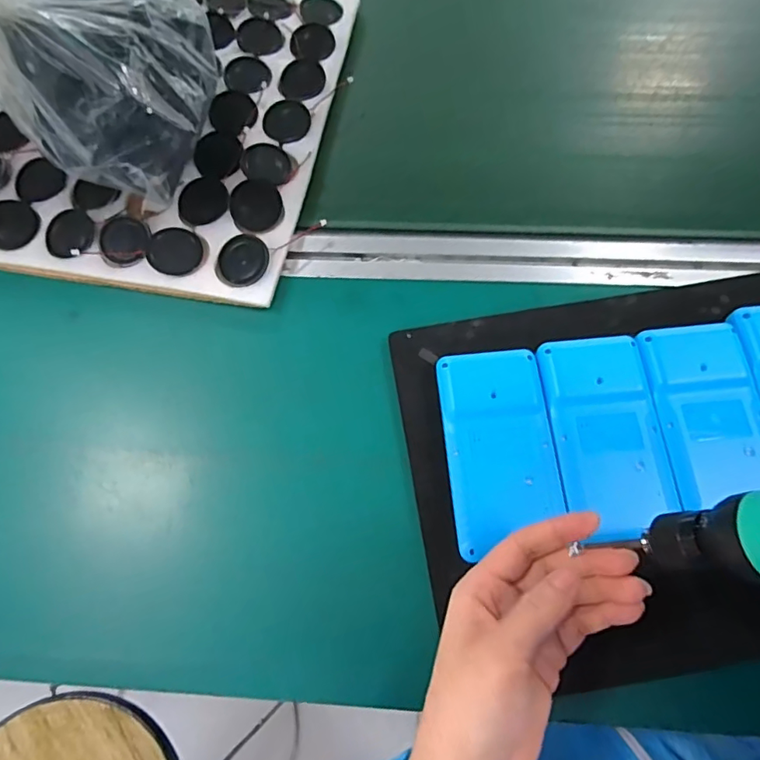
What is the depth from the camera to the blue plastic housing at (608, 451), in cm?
34.3
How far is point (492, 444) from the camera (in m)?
0.333
